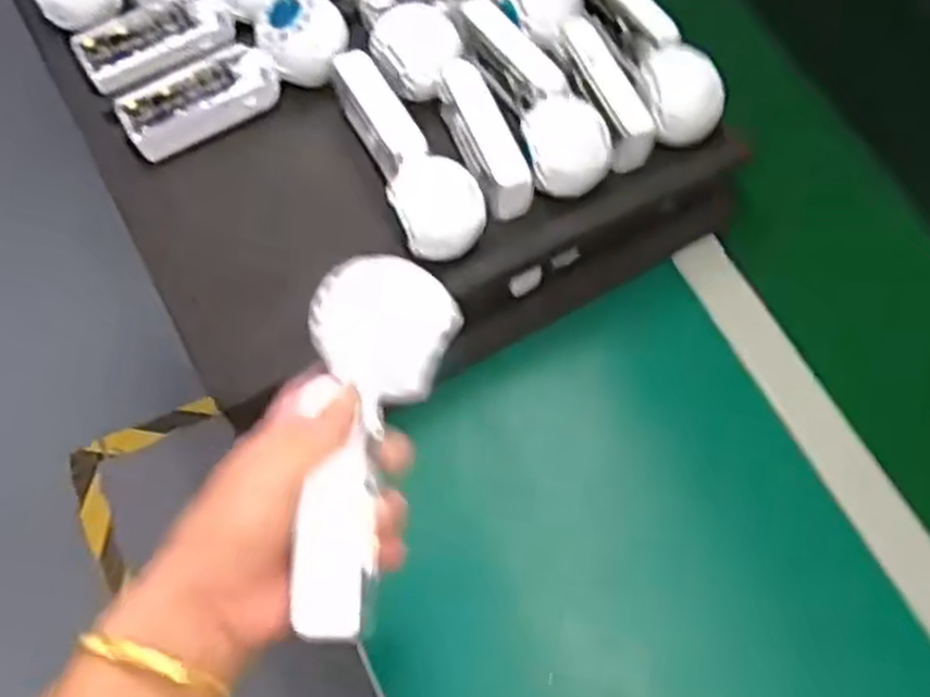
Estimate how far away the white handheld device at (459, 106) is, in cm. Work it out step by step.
Edge pixels: (384, 15), (527, 211)
Actual size ≈ 17.4 cm
Size in pixels = √((527 - 384)² + (211 - 15)²) = 243 px
Focal length ≈ 860 px
Depth = focal length × actual size / size in pixels = 860 × 17.4 / 243 = 61.6 cm
